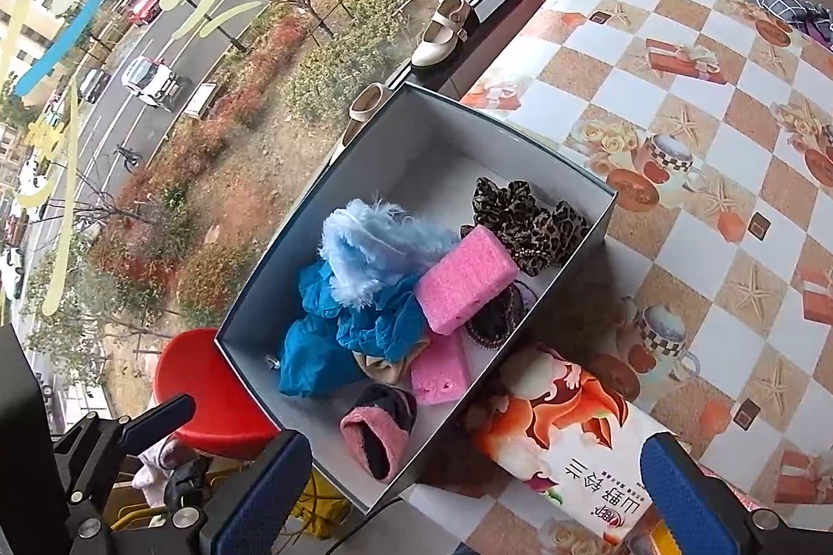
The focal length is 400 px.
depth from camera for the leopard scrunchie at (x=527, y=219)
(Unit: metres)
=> Depth: 0.329 metres.
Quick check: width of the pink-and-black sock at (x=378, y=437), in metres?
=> Best guess: 0.058 metres.
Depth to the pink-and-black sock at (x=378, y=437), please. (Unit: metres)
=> Close to 0.292 metres.
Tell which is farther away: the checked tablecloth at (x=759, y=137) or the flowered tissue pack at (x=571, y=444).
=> The checked tablecloth is more distant.
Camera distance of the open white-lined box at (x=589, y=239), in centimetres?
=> It's 25.2 centimetres away.
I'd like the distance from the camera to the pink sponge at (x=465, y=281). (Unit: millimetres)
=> That's 262 millimetres.
